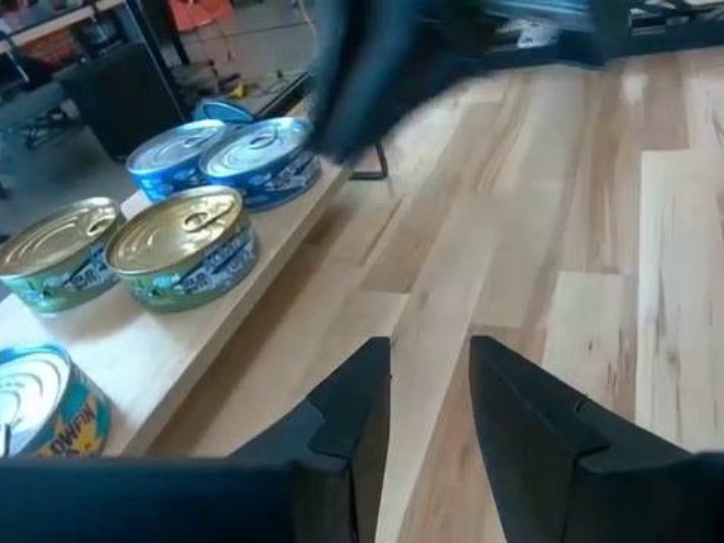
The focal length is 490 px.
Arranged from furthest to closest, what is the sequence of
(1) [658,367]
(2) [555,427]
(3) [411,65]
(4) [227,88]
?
(4) [227,88] > (1) [658,367] > (3) [411,65] > (2) [555,427]

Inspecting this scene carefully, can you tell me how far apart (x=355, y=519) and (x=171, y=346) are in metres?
0.230

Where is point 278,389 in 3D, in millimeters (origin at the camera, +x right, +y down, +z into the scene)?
(-47, 68, 282)

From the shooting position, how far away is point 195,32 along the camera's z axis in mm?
4777

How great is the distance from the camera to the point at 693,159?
1.111 feet

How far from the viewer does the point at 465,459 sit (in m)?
0.218

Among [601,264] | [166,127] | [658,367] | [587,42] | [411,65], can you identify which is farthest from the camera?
[166,127]

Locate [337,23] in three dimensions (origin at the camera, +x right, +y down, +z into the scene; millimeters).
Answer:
(-10, -107, 212)

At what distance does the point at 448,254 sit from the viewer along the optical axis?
33.3 cm

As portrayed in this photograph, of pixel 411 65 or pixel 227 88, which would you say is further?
pixel 227 88

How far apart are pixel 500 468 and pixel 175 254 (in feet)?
0.768

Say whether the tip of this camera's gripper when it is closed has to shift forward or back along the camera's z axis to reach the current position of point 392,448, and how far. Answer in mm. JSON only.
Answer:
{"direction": "forward", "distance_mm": 124}

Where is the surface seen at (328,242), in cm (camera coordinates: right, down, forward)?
(-2.6, -2.3, 38.5)

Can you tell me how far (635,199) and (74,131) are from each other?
3.987 m

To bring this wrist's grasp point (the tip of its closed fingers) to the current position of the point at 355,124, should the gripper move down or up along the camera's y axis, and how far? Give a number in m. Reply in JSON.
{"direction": "up", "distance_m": 0.081}

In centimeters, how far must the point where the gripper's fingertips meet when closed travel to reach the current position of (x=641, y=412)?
15.5

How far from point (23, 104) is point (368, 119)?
144.53 inches

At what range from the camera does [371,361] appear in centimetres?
9.0

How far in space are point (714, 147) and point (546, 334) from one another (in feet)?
0.721

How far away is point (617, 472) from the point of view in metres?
0.050

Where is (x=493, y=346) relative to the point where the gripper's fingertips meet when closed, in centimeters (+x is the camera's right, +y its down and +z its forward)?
(1.1, -0.5, -1.0)

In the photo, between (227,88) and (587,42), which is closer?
(587,42)

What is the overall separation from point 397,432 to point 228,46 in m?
4.792

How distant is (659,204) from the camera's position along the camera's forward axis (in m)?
0.312

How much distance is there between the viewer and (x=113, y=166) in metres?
3.221

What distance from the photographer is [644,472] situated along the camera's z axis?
45 mm

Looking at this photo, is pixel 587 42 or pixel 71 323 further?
pixel 71 323
